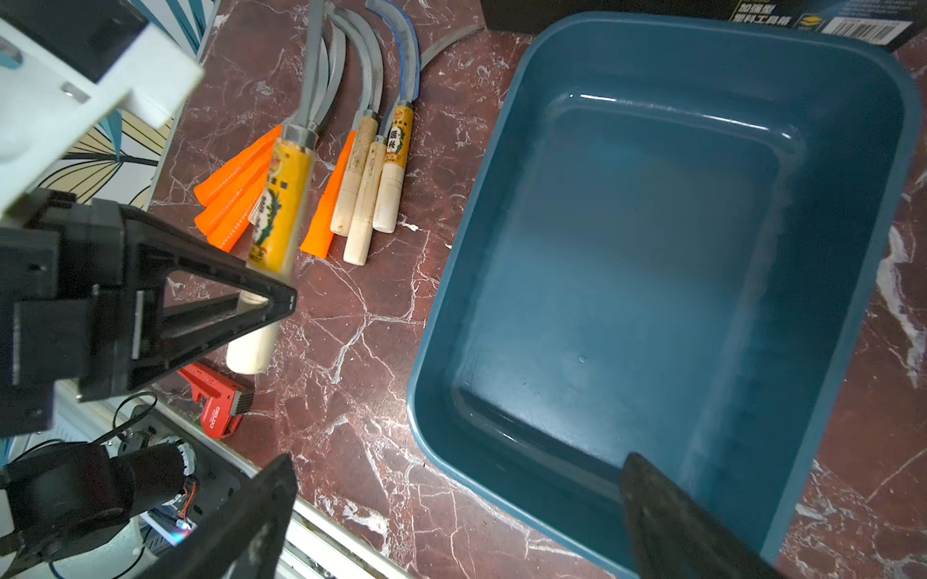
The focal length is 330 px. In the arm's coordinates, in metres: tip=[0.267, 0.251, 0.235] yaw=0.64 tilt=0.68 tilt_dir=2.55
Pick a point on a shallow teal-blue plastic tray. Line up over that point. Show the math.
Shallow teal-blue plastic tray: pixel (626, 276)
Spot straight below the gripper: (517, 387)
Gap right in the image ≈ 0.098 m
Gap up in the image ≈ 0.093 m
Image right, in the arm's axes = (cos(yaw), sin(yaw)) = (cos(0.64), sin(0.64)) = (0.802, 0.597)
Image up, in the arm's axes = (-sin(yaw), cos(yaw)) = (-0.597, 0.802)
Move = gap right × image right + gap up × image up = 0.098 × (0.802, 0.597) + 0.093 × (-0.597, 0.802) = (0.023, 0.133) m
New position = tip + move = (0.267, 0.251) + (0.023, 0.133) = (0.290, 0.384) m
Length of the move = √(0.023² + 0.133²) = 0.135 m
Lined up before moving (within 0.02 m)? 0.135 ≥ 0.02, so no
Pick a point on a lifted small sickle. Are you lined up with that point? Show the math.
Lifted small sickle: pixel (283, 199)
Spot straight below the gripper: (517, 387)
Gap right in the image ≈ -0.110 m
Gap up in the image ≈ 0.107 m
Image right, in the arm's axes = (cos(yaw), sin(yaw)) = (cos(0.64), sin(0.64)) = (0.802, 0.597)
Image up, in the arm's axes = (-sin(yaw), cos(yaw)) = (-0.597, 0.802)
Move = gap right × image right + gap up × image up = -0.110 × (0.802, 0.597) + 0.107 × (-0.597, 0.802) = (-0.152, 0.020) m
New position = tip + move = (0.267, 0.251) + (-0.152, 0.020) = (0.115, 0.271) m
Length of the move = √((-0.152)² + 0.020²) = 0.153 m
Lined up (within 0.02 m)? 0.153 ≥ 0.02, so no
